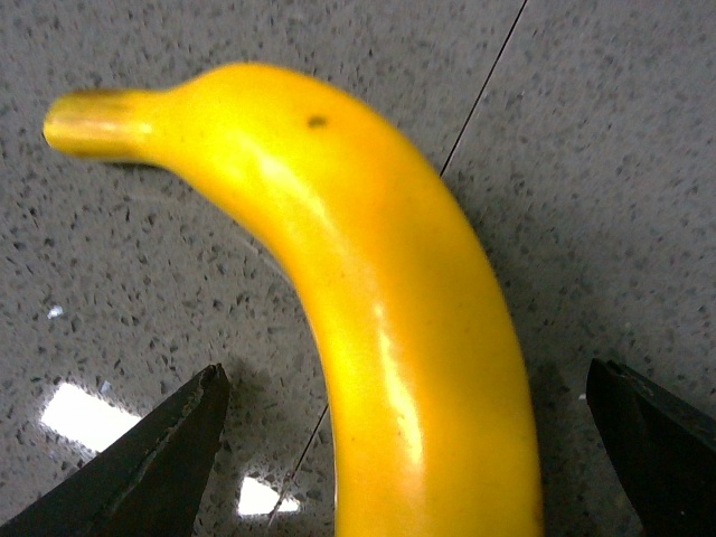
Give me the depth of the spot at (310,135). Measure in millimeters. 76
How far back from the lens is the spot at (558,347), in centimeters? 10.9
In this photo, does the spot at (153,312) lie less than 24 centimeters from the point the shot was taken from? Yep.
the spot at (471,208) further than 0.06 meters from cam Yep.
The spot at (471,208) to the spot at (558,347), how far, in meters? 0.041
